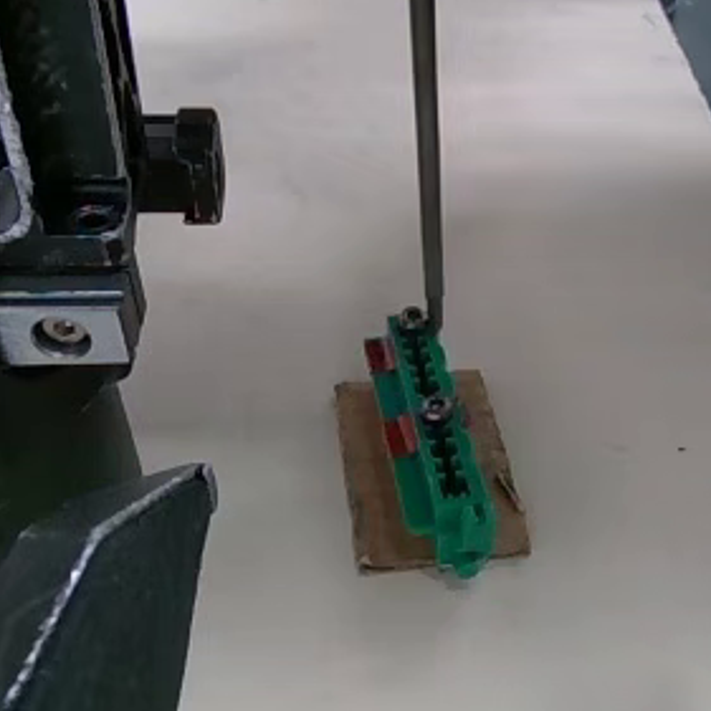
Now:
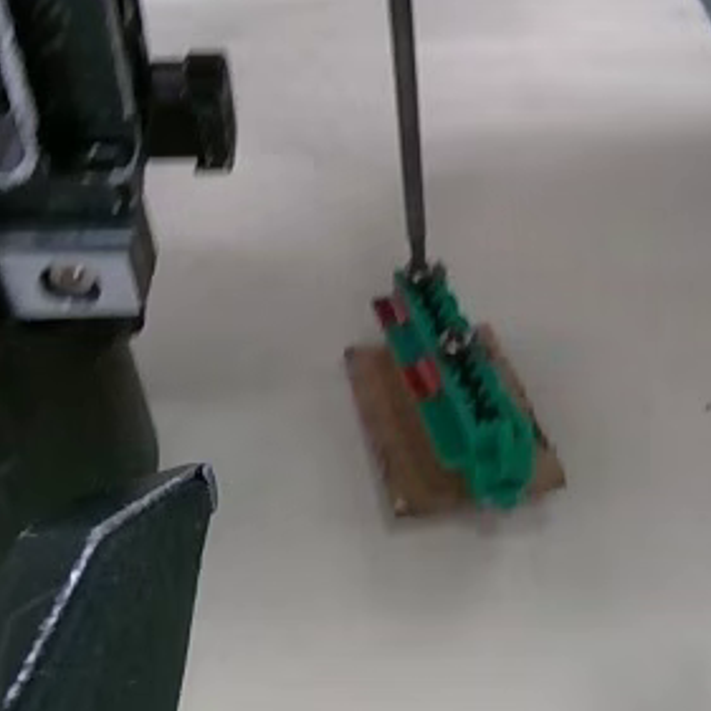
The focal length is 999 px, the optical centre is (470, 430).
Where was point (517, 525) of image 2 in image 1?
[494, 565]
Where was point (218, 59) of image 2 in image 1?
[209, 114]
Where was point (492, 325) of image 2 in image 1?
[480, 372]
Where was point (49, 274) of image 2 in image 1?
[42, 325]
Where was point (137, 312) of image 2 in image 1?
[127, 360]
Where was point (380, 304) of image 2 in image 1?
[372, 346]
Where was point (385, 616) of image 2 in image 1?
[364, 654]
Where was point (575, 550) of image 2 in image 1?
[551, 590]
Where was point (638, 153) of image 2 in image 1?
[618, 196]
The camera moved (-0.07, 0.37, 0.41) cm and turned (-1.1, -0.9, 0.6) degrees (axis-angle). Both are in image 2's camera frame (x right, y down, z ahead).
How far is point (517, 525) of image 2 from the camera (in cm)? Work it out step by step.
Match in image 1: (494, 565)
Lens distortion: small
Without the rotation = (494, 565) rotated by (1.1, 0.9, -0.6) degrees = (511, 545)
Disparity in y = 545 - 525 = 20 px
Pixels from centre = 545 - 430 = 115 px
Depth = (focal length × move down - pixels from centre × move ahead) / disparity = (999 × 0.37 - 115 × 0.41) / 20 = (369.63 - 47.15) / 20 = 322.48 / 20 = 16.1 cm
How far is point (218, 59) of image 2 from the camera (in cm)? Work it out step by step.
Match in image 1: (209, 114)
Lens distortion: small
Without the rotation = (209, 114) rotated by (1.1, 0.9, -0.6) degrees = (221, 97)
Disparity in y = 97 - 59 = 38 px
Pixels from centre = 97 - 430 = -333 px
Depth = (focal length × move down - pixels from centre × move ahead) / disparity = (999 × 0.37 - (-333) × 0.41) / 38 = (369.63 - (-136.53)) / 38 = 506.16 / 38 = 13.3 cm
